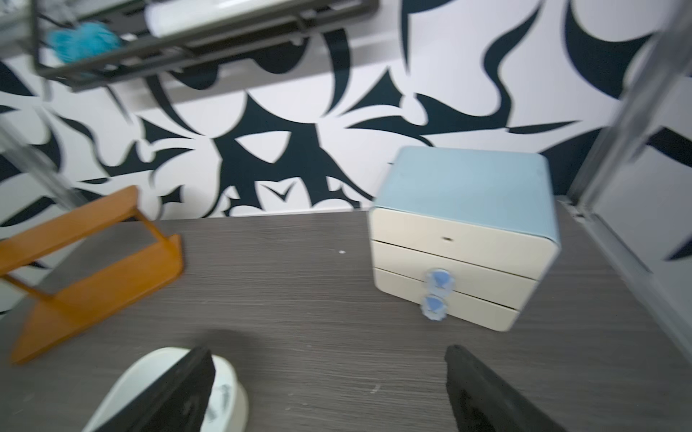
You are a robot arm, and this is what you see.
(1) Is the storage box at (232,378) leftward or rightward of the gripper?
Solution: left
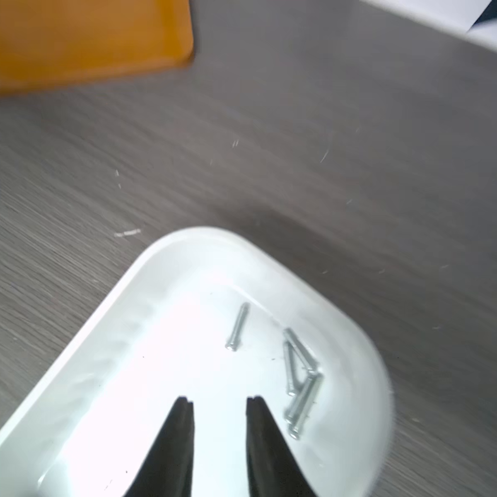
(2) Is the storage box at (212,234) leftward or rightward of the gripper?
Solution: left
